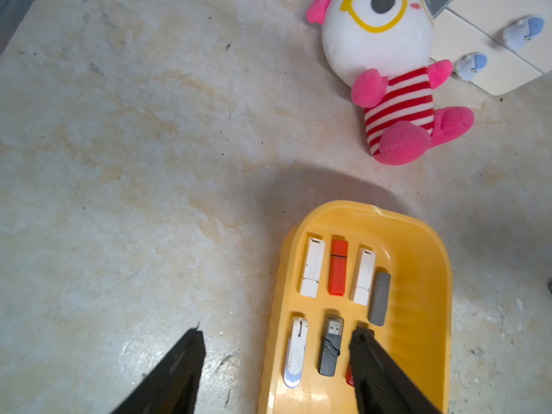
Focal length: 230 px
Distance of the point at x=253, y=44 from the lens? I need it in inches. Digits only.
10.3
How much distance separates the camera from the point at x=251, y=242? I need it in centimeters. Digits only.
23.6
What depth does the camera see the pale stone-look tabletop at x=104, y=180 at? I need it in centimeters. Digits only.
21.3
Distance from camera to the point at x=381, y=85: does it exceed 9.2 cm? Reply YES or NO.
YES
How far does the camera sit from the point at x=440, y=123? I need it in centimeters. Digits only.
24.0
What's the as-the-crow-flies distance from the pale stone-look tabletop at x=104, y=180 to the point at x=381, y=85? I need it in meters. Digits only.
0.269
